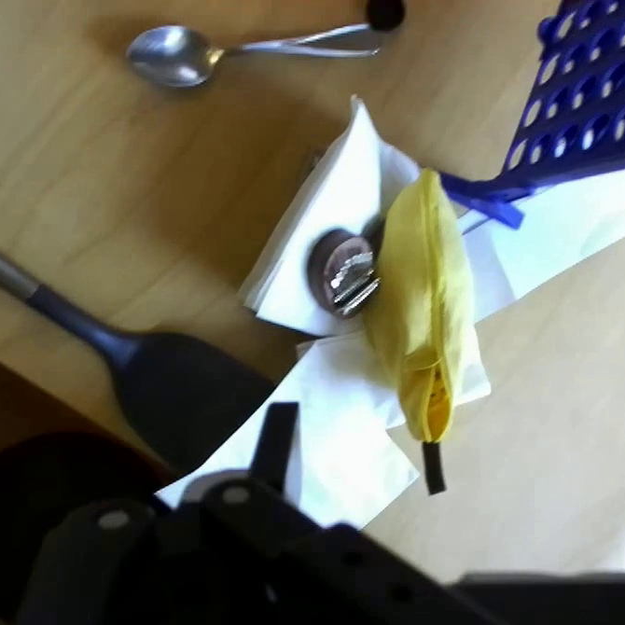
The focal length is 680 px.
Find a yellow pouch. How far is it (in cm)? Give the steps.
Location: (423, 280)
Endpoints: (364, 319), (467, 338)
Apparent size = √((467 − 364)² + (338 − 319)²) = 105 px
Physical size ≈ 8.1 cm
Distance = focal length × physical size ÷ apparent size = 680 × 8.1 ÷ 105 = 52.5 cm
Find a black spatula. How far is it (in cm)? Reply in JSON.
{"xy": [183, 391], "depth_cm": 50.2}
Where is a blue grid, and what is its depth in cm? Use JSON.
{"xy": [621, 102], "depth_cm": 41.8}
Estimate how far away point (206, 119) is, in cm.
51.6
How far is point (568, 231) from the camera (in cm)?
61.9
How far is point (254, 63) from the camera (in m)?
0.52
